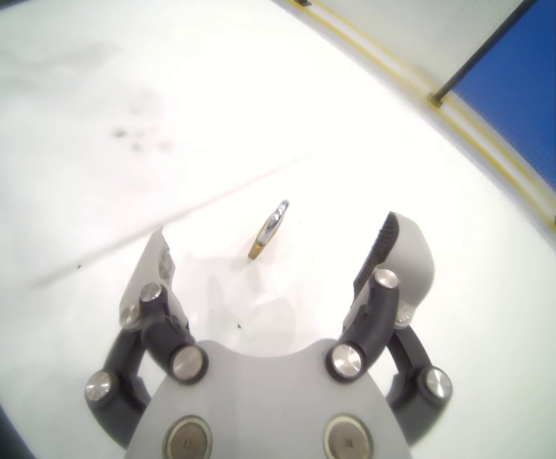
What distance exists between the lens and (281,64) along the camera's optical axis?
12.40 inches

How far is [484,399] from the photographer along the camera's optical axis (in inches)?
7.50

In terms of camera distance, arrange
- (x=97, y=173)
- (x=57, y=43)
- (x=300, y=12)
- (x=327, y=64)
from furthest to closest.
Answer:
(x=300, y=12), (x=327, y=64), (x=57, y=43), (x=97, y=173)

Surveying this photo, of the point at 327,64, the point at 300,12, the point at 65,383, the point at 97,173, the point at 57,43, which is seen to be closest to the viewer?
the point at 65,383

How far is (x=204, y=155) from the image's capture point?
8.75 inches

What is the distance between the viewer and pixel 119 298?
0.523 feet

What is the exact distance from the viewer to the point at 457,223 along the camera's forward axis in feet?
0.89

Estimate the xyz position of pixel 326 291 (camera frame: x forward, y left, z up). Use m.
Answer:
(0.200, -0.052, -0.066)

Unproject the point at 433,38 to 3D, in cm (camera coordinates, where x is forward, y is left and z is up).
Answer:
(136.3, -116.8, 133.6)

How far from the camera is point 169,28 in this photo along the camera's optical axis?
292 mm

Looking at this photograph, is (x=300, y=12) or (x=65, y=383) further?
(x=300, y=12)

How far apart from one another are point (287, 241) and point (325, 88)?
0.26 metres

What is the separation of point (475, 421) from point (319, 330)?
7.68 inches

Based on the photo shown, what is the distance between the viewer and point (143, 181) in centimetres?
19.6

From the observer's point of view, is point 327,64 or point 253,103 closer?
point 253,103

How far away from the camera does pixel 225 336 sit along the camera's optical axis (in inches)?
6.59

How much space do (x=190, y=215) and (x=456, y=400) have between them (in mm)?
318

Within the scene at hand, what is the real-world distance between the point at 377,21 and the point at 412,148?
6.660 ft

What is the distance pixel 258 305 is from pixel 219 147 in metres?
0.17

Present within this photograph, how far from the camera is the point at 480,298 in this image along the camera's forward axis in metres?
0.23

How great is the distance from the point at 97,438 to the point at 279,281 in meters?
0.17

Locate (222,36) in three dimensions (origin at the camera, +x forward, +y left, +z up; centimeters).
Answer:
(31.0, 7.7, 29.0)

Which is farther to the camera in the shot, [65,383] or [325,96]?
[325,96]
